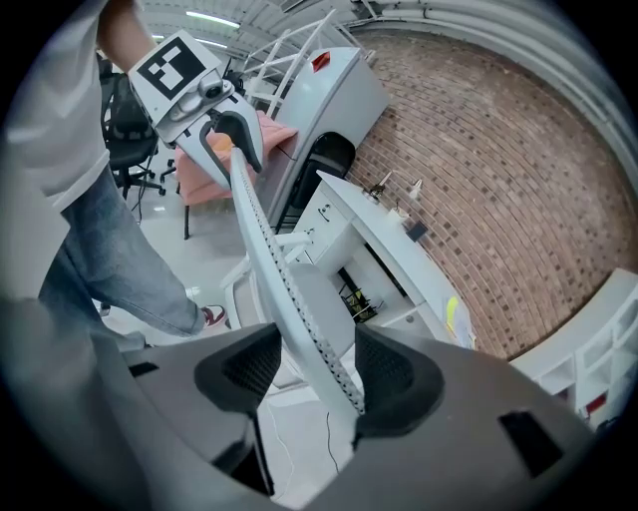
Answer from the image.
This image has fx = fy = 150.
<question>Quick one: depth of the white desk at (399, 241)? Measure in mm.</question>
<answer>748 millimetres</answer>
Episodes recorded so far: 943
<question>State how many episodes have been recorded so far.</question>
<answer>943 episodes</answer>
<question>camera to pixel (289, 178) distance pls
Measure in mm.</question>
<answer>1053 millimetres</answer>
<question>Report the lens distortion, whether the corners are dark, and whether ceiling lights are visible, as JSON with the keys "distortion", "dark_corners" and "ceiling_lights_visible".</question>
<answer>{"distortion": "fisheye", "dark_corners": true, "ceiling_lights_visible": true}</answer>
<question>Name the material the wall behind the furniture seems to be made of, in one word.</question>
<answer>Brick</answer>
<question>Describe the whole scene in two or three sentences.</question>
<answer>A fisheye view shows a gripper with dark pads holding one end of a long, thin, pale object, while a second gripper bearing a black-and-white marker holds the other end. A person in a white top and blue jeans stands on the left. Behind them is a room with white furniture, chairs and a reddish-brown patterned wall.</answer>
